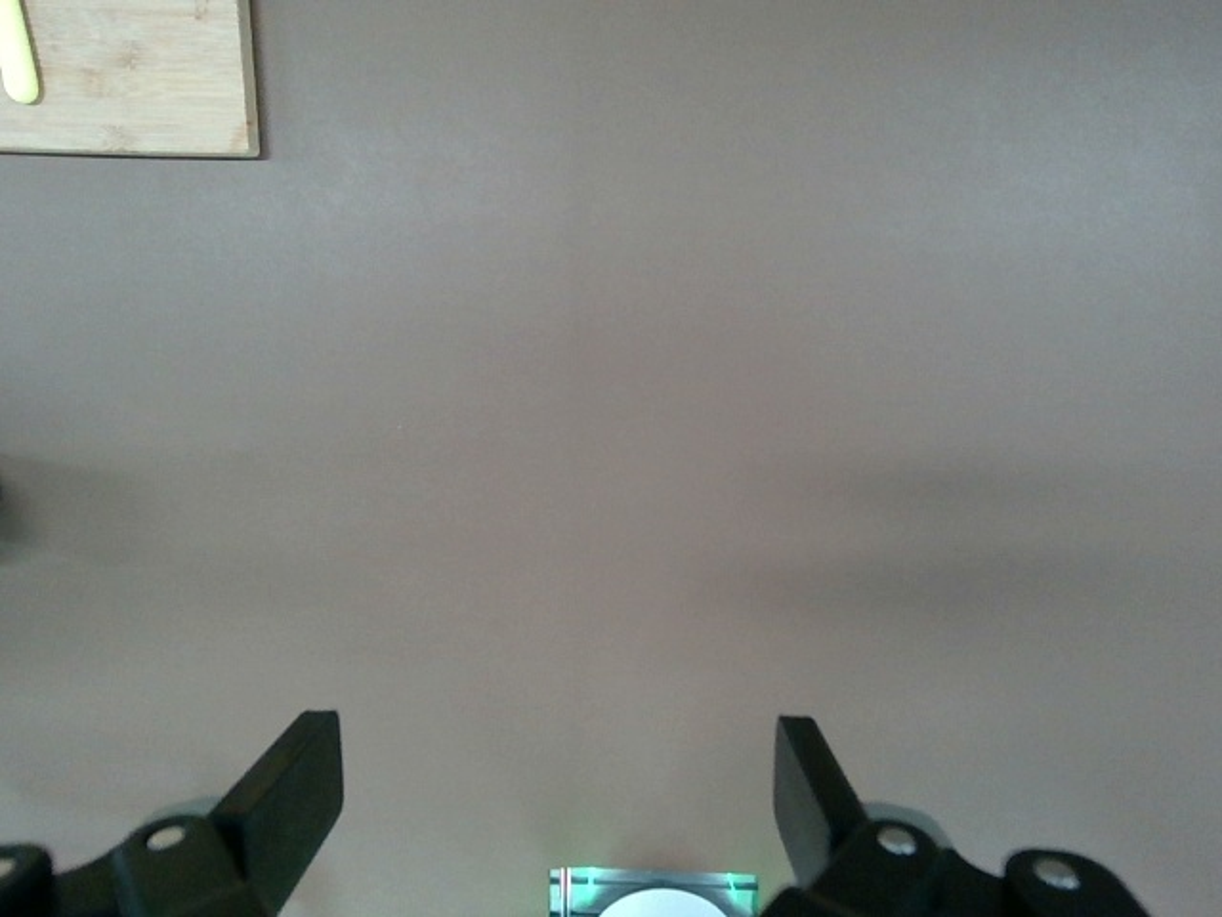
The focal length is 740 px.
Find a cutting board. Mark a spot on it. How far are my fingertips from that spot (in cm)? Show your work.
Where the fingertips would meet: pixel (567, 730), depth ≈ 16.4 cm
Cutting board: pixel (146, 77), depth ≈ 53.0 cm
Forward = object depth - fingertip depth = 53.0 - 16.4 = 36.6 cm
Right of the fingertips ≈ -33.0 cm
Down from the fingertips ≈ -33.8 cm
Straight-line distance = sqrt(forward^2 + right^2 + down^2) = sqrt(36.6^2 + (-33.0)^2 + (-33.8)^2) = 59.8 cm
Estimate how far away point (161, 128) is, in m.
0.54
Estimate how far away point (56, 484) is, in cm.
62.0
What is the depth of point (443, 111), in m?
0.54
